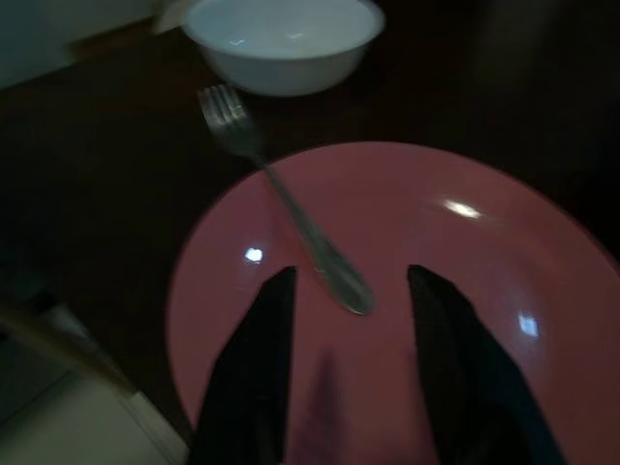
Find the distance between point (408,205) and the camera. Give it in cm. 22.3 centimeters
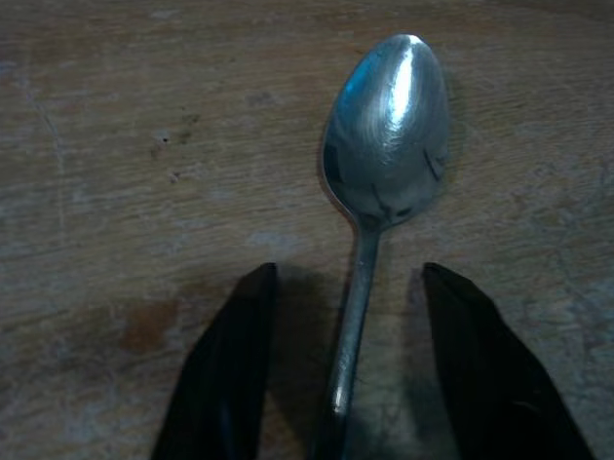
Find the distance between point (578,297) and the camera. Give it in cm. 10.9 centimeters
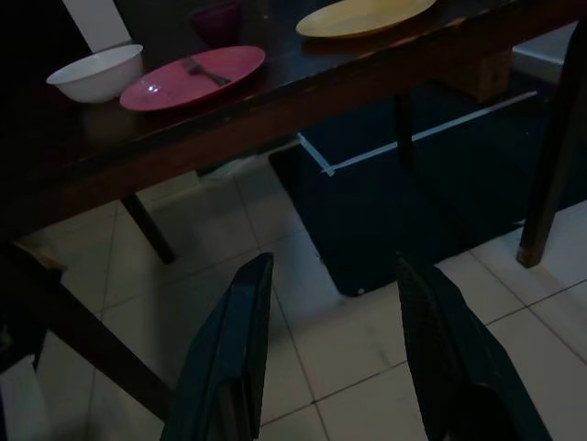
Find the distance between point (392,71) and the camera. Give it in cm. 47.6 centimeters
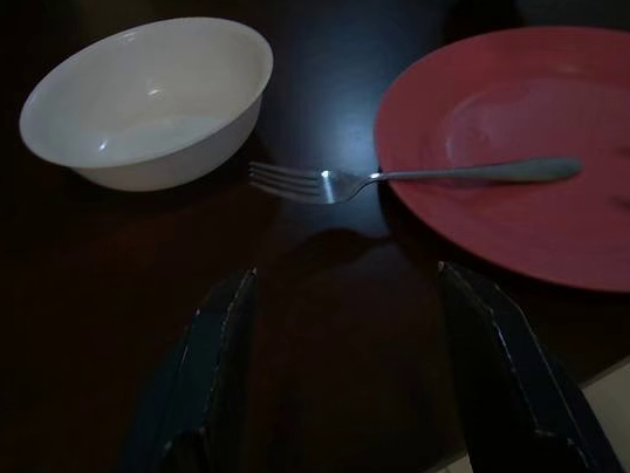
Find the distance between point (102,143) and the camera. Give it in cm. 31.1 centimeters
